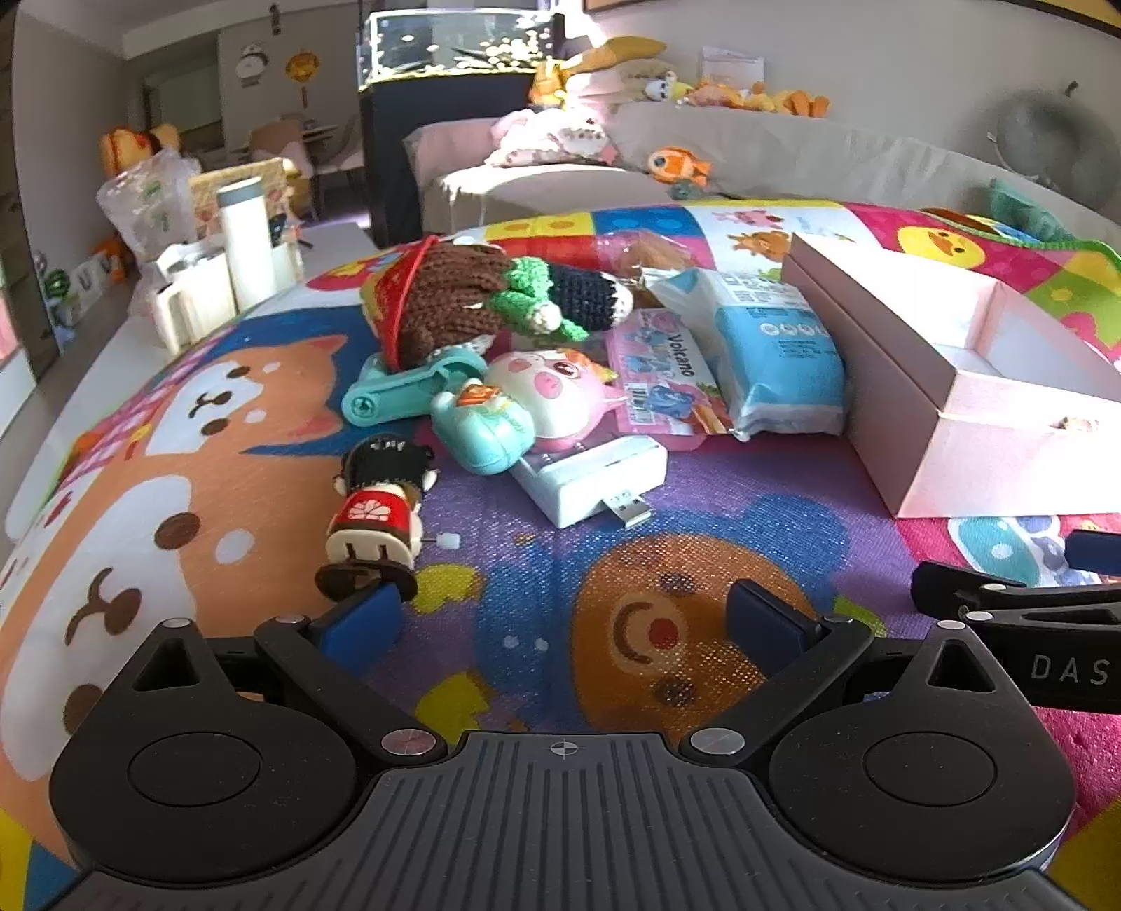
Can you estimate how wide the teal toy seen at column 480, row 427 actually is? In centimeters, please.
3.6 centimetres

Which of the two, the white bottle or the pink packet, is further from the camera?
The white bottle

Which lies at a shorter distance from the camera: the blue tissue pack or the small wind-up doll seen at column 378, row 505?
The small wind-up doll

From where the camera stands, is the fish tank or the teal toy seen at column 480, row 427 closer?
The teal toy

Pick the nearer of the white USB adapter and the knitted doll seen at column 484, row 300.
The white USB adapter

